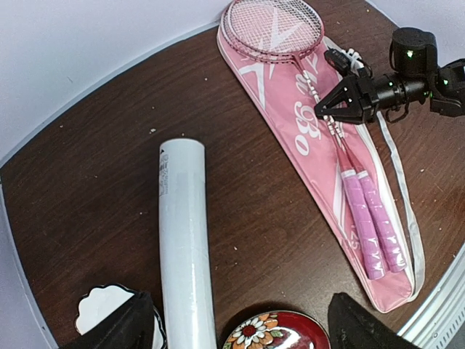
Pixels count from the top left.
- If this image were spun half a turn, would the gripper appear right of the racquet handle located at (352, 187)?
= yes
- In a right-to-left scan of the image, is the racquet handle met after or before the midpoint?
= before
